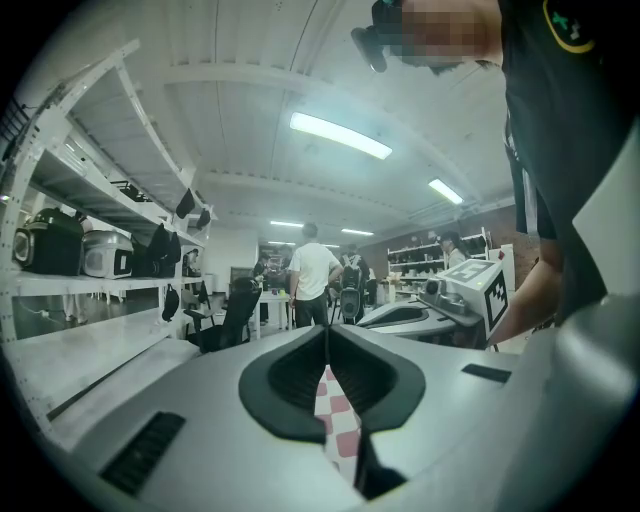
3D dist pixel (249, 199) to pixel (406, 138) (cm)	335
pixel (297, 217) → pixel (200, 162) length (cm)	286
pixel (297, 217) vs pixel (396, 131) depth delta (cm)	290
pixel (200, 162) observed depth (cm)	184
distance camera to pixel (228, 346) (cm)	110
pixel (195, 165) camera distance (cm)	171
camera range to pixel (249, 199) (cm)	330
